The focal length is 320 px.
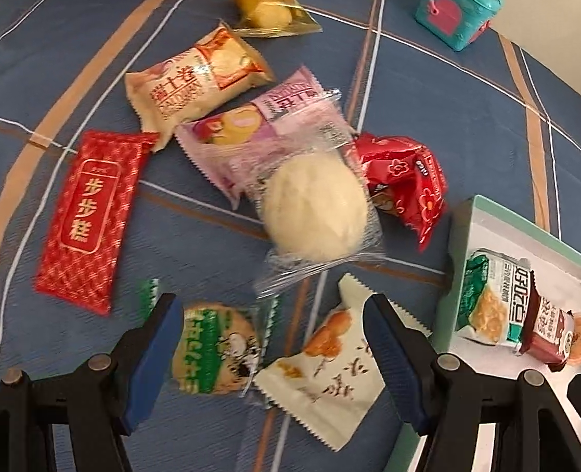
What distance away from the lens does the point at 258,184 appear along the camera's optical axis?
0.168 m

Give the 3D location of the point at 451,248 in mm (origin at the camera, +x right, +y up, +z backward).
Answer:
(111, -10, -201)

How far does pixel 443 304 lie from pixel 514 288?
2.19 inches

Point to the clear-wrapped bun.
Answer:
(314,213)

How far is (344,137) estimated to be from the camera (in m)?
0.158

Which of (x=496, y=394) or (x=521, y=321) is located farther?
(x=521, y=321)

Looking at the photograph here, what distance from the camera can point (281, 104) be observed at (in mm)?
181

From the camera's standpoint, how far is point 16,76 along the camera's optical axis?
197mm

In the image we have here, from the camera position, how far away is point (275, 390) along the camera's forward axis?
156mm

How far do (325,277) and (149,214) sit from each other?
0.116 m

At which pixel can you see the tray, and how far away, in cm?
[462, 234], 19.0 cm

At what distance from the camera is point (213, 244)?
0.187 meters

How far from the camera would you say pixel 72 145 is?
0.188 metres

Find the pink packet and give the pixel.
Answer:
(267, 135)

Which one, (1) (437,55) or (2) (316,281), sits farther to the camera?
(1) (437,55)

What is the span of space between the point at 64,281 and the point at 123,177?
0.248 feet

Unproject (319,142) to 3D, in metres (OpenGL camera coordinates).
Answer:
(0.015, 0.046, -0.153)

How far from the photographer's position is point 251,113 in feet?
0.570

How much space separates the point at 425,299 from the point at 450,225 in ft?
0.196

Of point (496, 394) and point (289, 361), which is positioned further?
point (289, 361)
